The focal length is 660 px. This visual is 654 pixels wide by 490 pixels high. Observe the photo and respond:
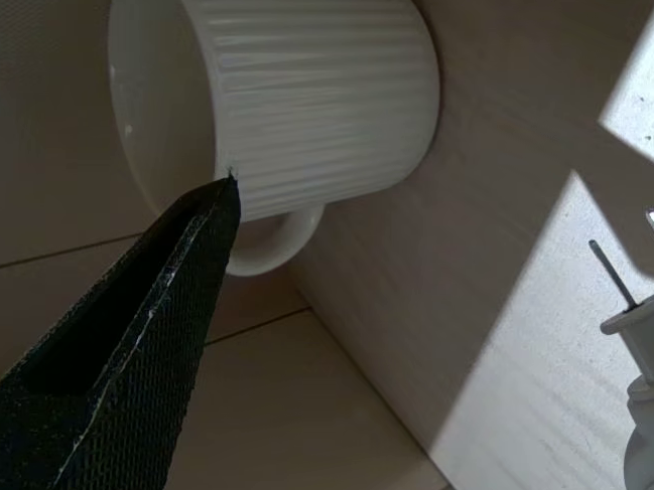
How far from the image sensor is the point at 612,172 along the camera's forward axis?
0.639 feet

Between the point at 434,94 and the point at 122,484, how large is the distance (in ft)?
0.637

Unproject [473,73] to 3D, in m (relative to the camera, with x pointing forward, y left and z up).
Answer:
(0.234, -0.054, 0.063)

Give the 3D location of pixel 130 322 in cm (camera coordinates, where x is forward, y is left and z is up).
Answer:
(9.0, 2.5, -1.0)

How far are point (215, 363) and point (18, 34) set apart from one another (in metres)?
0.169

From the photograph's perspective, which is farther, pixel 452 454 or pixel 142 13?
pixel 452 454

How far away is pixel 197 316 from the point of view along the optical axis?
106 mm

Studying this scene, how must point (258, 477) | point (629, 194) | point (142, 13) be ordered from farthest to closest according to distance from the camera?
point (258, 477)
point (142, 13)
point (629, 194)

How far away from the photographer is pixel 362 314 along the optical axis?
0.332m

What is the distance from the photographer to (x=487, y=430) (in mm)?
276

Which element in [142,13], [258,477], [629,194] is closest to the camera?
[629,194]

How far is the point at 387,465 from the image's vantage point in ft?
1.011

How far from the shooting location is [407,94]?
237 mm

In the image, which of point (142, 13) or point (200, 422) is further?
point (200, 422)

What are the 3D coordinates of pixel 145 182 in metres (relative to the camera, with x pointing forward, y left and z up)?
(0.260, 0.067, 0.024)

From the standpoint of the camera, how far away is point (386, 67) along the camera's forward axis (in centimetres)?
23.0

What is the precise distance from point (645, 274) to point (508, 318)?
2.59 inches

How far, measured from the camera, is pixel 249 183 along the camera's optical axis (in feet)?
0.720

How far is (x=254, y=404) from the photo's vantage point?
319mm

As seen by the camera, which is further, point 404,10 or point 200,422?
point 200,422

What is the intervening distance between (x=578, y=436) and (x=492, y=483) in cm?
6.2

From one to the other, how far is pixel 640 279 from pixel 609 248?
14 millimetres
